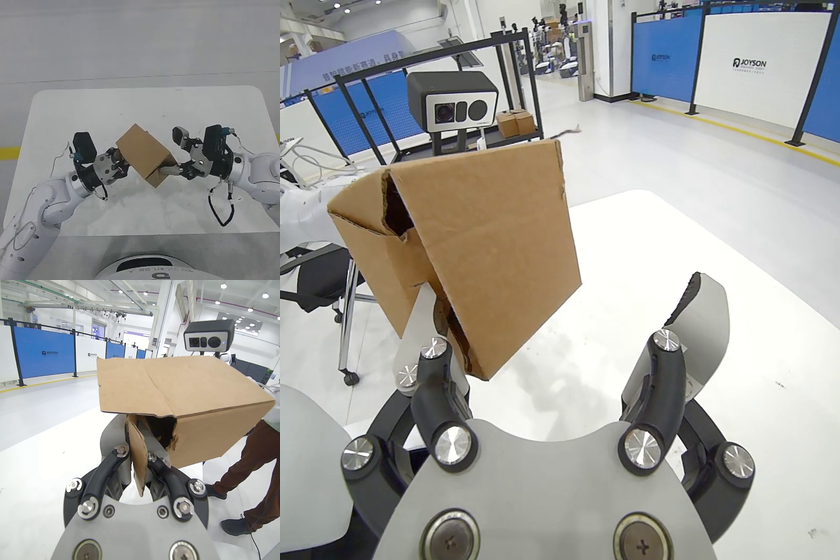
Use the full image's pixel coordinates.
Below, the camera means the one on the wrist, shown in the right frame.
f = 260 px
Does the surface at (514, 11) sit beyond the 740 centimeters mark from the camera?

no

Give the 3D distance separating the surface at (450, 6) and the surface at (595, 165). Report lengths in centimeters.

435.5 centimeters

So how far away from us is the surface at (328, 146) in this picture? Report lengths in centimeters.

298.5 centimeters

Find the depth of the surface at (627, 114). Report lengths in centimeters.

346.8 centimeters

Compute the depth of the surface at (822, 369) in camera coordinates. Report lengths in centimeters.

31.9 centimeters

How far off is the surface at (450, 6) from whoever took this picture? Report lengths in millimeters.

3875 millimeters

